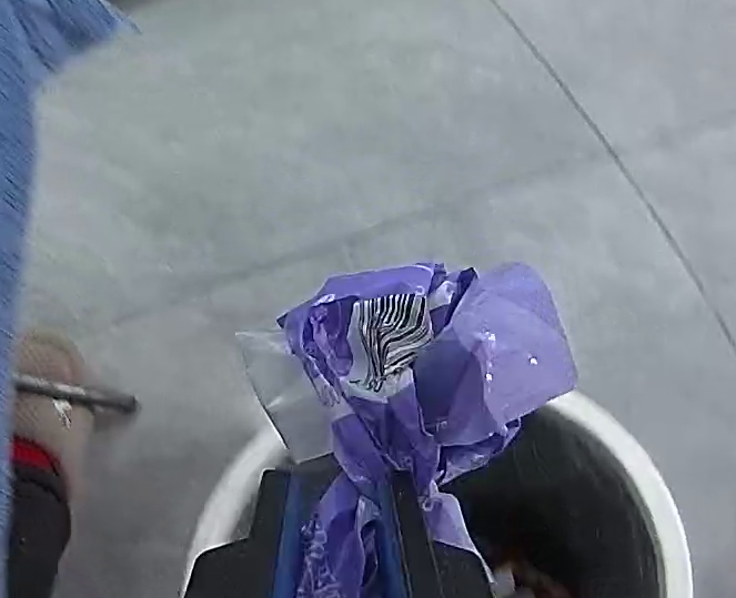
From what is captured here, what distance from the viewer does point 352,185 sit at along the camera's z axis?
813 millimetres

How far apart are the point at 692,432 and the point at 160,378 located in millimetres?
540

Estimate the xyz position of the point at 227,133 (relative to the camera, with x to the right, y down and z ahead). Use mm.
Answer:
(-196, -233, 928)

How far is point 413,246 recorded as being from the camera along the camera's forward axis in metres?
0.742

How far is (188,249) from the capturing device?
2.667ft

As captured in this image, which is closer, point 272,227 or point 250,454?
point 250,454

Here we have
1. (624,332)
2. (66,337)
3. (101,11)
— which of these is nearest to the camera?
(101,11)

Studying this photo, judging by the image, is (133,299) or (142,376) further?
(133,299)

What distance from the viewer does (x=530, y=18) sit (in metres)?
0.942

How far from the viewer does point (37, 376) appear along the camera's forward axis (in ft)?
2.077

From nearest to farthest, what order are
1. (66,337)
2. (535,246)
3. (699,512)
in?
(699,512)
(535,246)
(66,337)

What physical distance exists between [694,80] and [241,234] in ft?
2.050

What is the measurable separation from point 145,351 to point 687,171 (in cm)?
65.4

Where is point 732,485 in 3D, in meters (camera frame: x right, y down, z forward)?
(0.321, 0.160, 0.522)

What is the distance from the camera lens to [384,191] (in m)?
0.796

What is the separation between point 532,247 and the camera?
2.322 ft

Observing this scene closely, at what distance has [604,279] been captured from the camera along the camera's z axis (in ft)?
2.189

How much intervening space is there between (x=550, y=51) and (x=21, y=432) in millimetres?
809

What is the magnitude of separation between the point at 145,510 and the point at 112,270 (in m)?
0.333

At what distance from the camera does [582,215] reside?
2.353 feet

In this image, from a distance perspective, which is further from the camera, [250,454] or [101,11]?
[101,11]

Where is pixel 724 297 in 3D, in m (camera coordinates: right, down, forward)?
(0.361, -0.003, 0.625)

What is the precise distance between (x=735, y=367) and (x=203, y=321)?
55.8 cm
